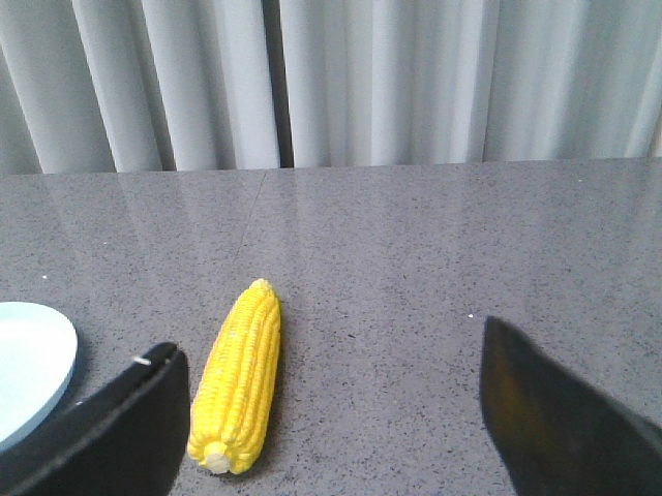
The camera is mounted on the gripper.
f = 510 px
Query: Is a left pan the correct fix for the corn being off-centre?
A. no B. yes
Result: B. yes
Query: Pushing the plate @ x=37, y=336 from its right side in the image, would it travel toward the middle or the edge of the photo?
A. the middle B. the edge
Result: B. the edge
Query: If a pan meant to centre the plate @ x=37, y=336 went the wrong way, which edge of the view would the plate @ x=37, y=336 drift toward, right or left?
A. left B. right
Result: A. left
